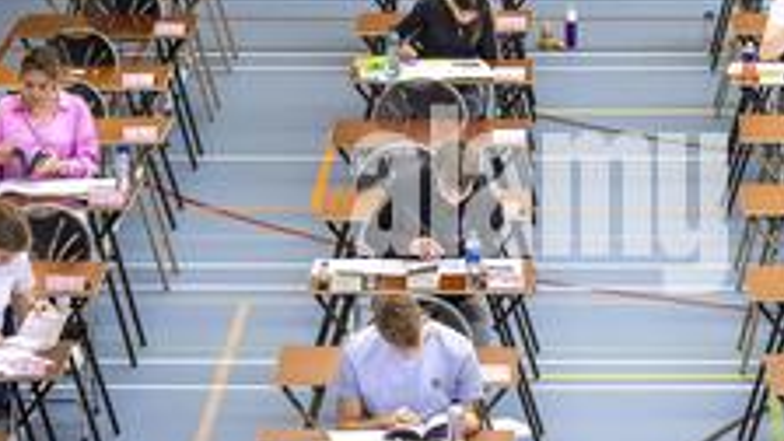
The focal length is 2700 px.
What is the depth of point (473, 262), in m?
12.977
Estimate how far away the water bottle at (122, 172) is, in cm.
1506.2
